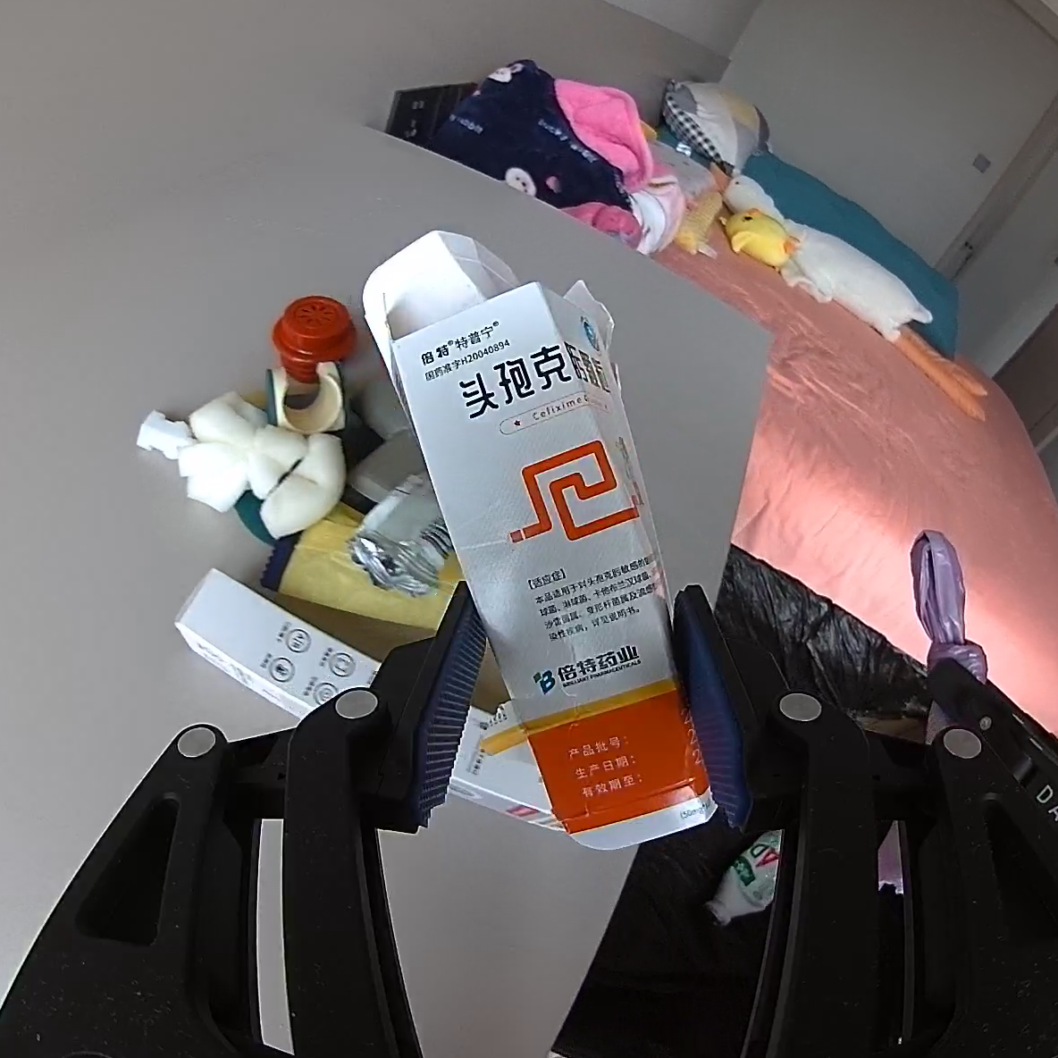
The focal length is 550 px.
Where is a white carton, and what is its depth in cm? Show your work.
Position in the image: (502, 374)
Edges: (462, 566), (645, 497)
Span in pixels = √((645 - 462)² + (566 - 497)²) = 196 px
True span ≈ 3.9 cm
Distance from the camera = focal length · true span / span in pixels = 550 · 3.9 / 196 = 10.9 cm
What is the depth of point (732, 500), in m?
0.323
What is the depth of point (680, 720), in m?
0.103
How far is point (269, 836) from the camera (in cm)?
13.4
